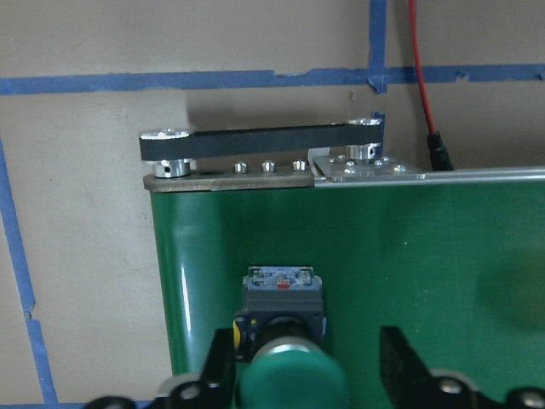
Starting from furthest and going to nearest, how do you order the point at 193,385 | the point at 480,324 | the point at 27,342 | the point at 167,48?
the point at 27,342 → the point at 167,48 → the point at 480,324 → the point at 193,385

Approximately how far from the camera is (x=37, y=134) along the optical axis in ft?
0.800

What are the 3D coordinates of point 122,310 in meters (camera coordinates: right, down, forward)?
(-0.108, 0.074, 0.280)

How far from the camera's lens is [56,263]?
0.269 metres

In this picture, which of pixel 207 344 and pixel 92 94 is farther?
pixel 92 94

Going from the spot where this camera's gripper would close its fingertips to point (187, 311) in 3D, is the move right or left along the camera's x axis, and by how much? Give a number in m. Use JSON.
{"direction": "left", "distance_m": 0.057}

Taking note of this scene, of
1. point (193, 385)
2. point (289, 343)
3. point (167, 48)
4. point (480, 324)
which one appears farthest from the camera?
point (167, 48)

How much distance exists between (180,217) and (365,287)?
3.88 inches

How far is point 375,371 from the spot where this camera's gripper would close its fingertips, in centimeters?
7.5

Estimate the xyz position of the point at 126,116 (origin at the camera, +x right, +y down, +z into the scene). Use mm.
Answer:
(-91, -55, 242)

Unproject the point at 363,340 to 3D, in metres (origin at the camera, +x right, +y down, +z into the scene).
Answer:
(0.047, 0.071, 0.209)

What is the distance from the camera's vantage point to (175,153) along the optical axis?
0.596 feet

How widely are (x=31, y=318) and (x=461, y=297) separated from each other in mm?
282

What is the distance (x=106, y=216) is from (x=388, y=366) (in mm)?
200

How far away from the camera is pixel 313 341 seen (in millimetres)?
155

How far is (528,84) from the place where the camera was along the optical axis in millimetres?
245

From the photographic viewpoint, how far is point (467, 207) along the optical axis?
0.624ft

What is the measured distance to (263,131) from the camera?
0.192 m

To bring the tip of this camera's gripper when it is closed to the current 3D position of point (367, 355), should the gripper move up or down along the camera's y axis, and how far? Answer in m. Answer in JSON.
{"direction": "down", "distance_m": 0.023}

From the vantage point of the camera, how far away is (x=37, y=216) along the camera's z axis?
259 millimetres

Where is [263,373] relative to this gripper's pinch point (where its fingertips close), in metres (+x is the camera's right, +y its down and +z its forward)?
(-0.016, 0.000, -0.025)

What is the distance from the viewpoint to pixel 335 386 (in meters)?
0.136

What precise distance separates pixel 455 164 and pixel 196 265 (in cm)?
17.8

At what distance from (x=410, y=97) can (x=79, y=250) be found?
23.7 centimetres

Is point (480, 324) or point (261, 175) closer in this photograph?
point (261, 175)

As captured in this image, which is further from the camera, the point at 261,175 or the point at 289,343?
the point at 261,175

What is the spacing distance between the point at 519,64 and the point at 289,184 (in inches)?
6.76
